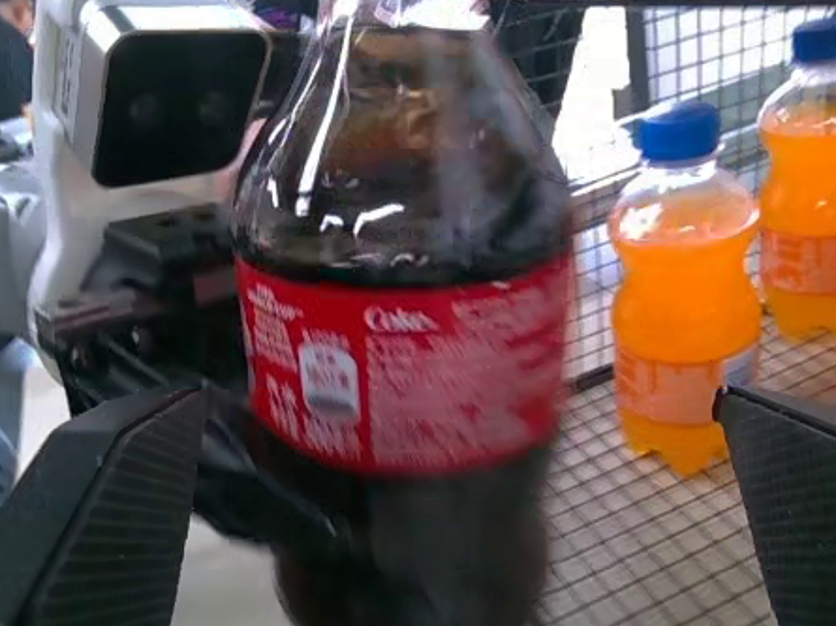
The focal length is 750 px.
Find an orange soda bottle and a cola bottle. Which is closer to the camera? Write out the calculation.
Orange soda bottle: pixel (812, 123), depth ≈ 35.3 cm
Cola bottle: pixel (402, 269), depth ≈ 11.1 cm
Depths: 11.1 < 35.3
Closer: cola bottle
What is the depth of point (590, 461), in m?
0.36
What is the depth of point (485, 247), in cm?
11.3
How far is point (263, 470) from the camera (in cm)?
13.0
